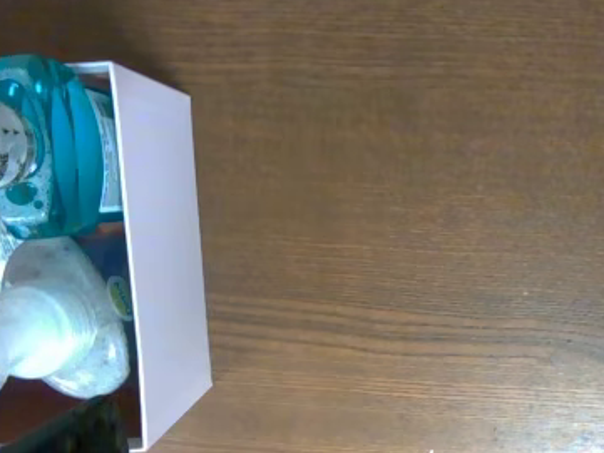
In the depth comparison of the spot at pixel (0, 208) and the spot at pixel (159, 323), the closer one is the spot at pixel (0, 208).
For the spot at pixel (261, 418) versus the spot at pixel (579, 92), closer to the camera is the spot at pixel (579, 92).
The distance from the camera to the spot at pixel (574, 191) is 32 centimeters.
